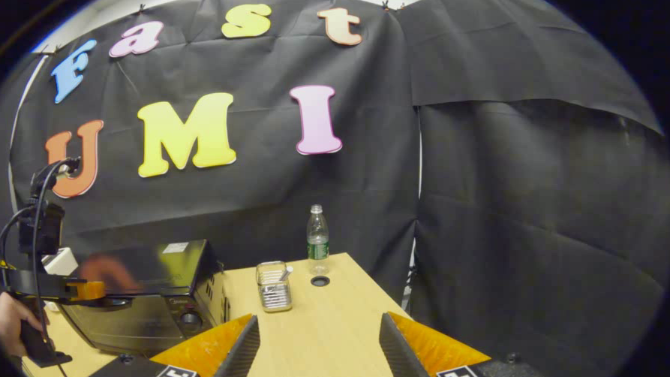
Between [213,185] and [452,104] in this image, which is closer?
[213,185]

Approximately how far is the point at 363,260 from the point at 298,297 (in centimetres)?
51.6

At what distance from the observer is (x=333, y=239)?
2.988ft

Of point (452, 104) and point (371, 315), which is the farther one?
point (452, 104)

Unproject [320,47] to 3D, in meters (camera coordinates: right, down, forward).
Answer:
(-0.047, -0.705, 0.879)

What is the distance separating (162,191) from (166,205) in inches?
2.26

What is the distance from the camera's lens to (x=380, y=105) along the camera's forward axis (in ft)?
3.240

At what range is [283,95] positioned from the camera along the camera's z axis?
82.6 cm

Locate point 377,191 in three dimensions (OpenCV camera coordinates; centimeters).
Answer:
(17.7, 0.9, 98.7)

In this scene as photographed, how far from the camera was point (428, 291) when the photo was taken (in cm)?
99.8

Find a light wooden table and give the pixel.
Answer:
[331, 355]

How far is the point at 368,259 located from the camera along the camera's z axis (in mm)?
985

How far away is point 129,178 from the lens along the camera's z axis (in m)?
0.607

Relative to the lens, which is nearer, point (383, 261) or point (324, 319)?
point (324, 319)

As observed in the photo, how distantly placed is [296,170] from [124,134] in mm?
672

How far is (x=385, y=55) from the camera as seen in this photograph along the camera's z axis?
99.9 cm

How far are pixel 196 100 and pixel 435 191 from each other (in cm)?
103.3

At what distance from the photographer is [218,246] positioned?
73.4 cm
